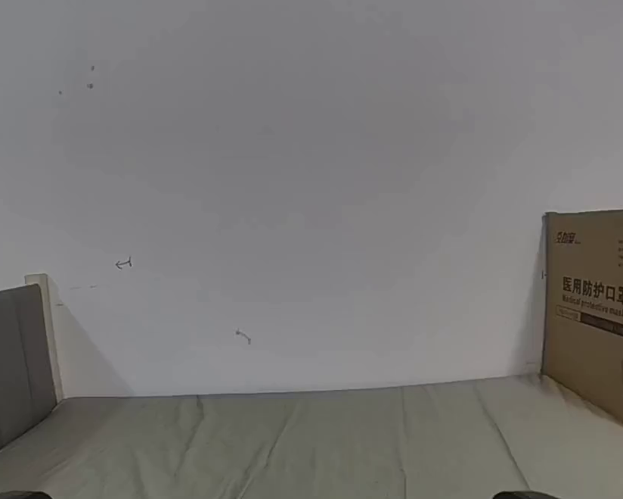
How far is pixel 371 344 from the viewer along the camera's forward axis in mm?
1185

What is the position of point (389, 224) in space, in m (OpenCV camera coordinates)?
(0.217, -0.071, 1.187)

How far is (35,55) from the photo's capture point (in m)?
1.101

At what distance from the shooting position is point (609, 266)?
919mm

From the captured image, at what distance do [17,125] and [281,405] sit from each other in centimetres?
115.5

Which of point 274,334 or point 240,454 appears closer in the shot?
point 240,454

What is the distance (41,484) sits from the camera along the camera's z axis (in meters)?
0.603

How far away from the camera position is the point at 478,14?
1192mm

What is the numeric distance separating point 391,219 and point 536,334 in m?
0.592

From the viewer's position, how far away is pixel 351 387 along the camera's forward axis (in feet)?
3.898

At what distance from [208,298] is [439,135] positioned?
80.4 centimetres

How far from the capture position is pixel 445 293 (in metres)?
1.200

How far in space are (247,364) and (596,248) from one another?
0.999 metres

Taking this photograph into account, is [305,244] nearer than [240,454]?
No

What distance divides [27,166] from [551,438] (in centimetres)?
155.1

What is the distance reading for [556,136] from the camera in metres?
1.214

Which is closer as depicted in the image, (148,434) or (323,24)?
(148,434)

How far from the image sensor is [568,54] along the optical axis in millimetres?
1207

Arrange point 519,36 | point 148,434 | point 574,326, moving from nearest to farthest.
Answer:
point 148,434
point 574,326
point 519,36

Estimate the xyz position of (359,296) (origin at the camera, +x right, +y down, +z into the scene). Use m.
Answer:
(0.134, 0.128, 1.182)

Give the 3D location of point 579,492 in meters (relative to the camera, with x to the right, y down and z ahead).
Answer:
(0.463, 0.384, 0.555)

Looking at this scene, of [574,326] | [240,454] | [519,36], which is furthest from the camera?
[519,36]

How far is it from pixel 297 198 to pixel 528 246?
28.01 inches
